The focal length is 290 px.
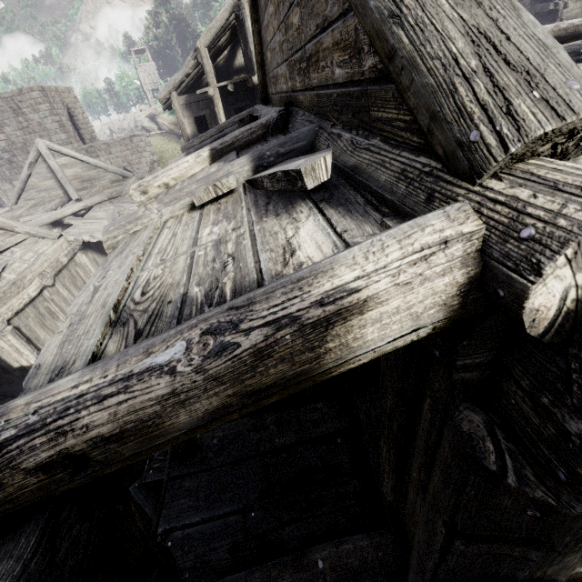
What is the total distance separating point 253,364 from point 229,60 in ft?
80.4

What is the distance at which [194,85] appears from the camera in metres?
18.0

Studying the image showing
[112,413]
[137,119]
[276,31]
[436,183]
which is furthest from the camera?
[137,119]

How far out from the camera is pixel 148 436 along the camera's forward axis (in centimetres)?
101

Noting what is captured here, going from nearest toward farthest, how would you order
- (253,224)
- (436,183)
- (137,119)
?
1. (436,183)
2. (253,224)
3. (137,119)

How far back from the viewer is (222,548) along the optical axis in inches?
113

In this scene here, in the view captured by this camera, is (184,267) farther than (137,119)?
No

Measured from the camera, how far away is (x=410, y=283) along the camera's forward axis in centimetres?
91

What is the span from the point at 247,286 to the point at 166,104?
21.5m

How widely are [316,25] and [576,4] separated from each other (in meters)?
58.3

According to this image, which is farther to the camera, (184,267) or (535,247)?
(184,267)

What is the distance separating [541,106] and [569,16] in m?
53.0

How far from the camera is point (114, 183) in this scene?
19500mm

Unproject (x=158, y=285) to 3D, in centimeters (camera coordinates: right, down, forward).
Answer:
(-80, -4, 175)

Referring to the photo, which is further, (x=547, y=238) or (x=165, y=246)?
(x=165, y=246)

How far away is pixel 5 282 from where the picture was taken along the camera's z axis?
9625 mm

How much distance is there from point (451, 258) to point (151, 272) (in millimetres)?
1772

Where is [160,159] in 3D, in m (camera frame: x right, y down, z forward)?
(-15.95, -16.06, 35.56)

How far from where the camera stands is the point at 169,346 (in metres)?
1.01

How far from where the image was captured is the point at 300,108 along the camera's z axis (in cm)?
372

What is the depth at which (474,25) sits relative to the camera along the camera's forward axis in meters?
0.98

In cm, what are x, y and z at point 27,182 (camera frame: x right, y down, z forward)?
(-1720, -710, 1902)

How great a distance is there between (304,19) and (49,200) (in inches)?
943
